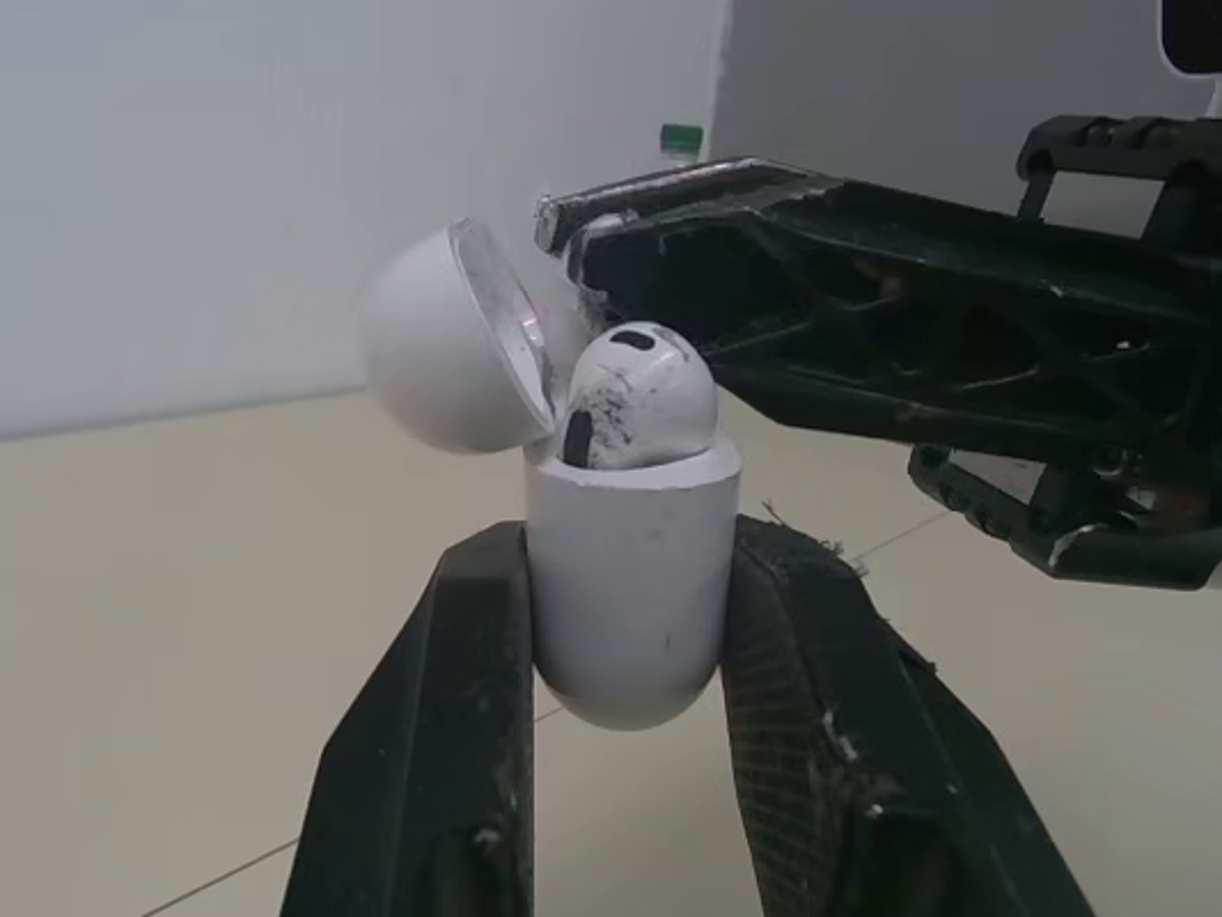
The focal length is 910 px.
Quick check: width of the earbud at (645,395) (millimeters)? A rough figure will do. Number only.

13

Depth reading at the earbud at (645,395) (millimeters)? A rough figure will do. Number only.

78

